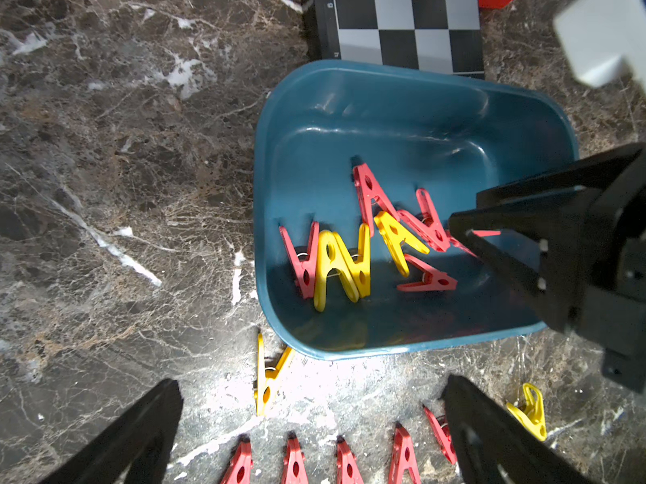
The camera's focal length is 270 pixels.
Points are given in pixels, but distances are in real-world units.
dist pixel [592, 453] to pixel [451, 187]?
347 mm

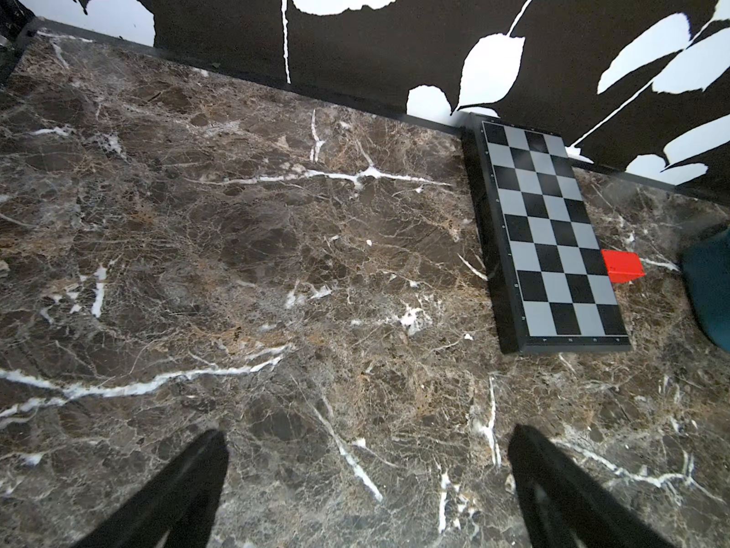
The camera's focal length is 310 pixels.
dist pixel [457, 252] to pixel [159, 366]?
298 mm

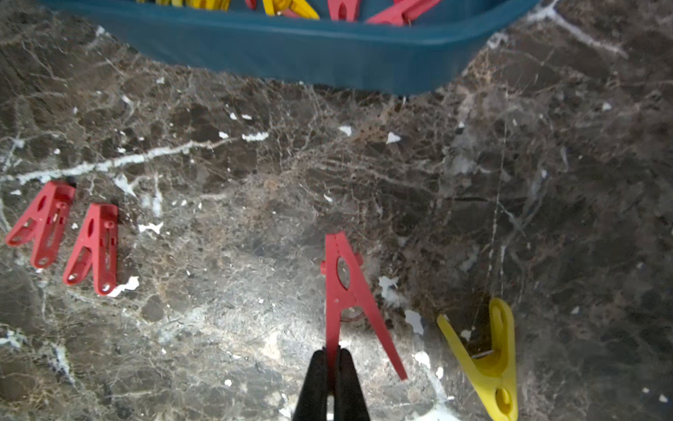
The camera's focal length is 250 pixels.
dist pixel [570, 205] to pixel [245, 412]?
219 mm

